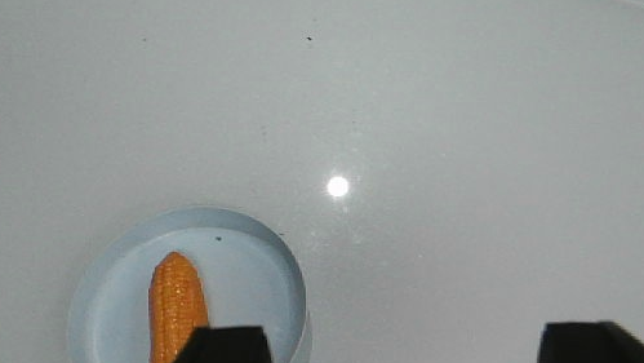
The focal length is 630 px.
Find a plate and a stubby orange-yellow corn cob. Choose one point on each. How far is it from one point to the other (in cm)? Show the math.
Plate: pixel (248, 270), depth ≈ 53.5 cm
Stubby orange-yellow corn cob: pixel (177, 299), depth ≈ 48.4 cm
Difference across the image ≈ 4.5 cm
Depth difference = 53.5 - 48.4 = 5.1 cm
Total distance = √(difference across the image² + depth difference²) = √(4.5² + 5.1²) = 6.8 cm
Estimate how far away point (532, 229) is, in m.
0.564
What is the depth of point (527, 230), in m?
0.563
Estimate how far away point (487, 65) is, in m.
0.642
